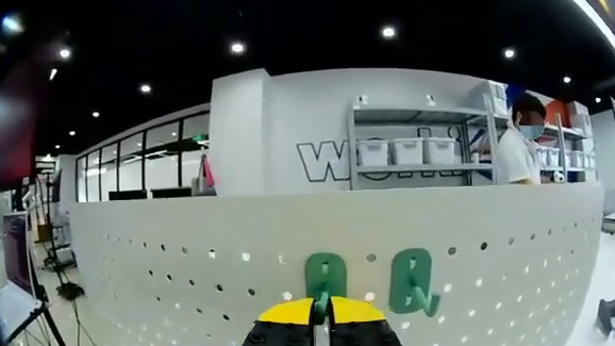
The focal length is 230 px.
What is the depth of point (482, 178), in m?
2.24
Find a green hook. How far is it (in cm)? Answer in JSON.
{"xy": [326, 278], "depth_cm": 12.7}
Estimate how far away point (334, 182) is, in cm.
252.5
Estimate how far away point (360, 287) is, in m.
0.12
